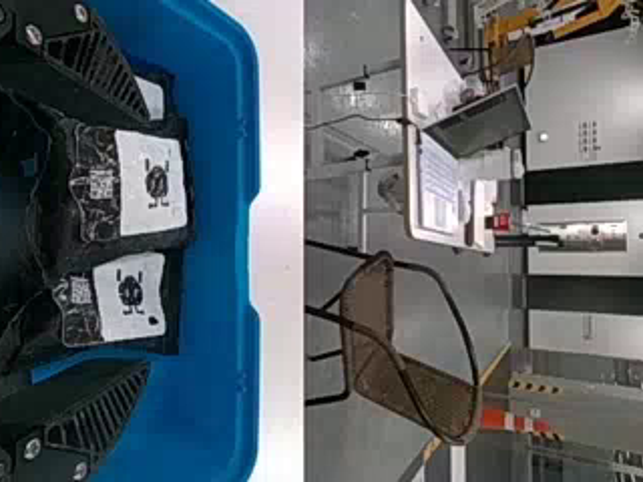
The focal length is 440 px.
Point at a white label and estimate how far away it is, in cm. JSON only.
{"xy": [149, 155], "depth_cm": 26.7}
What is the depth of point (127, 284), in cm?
27.0
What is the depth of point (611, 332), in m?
7.923
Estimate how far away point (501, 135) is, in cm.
124.2
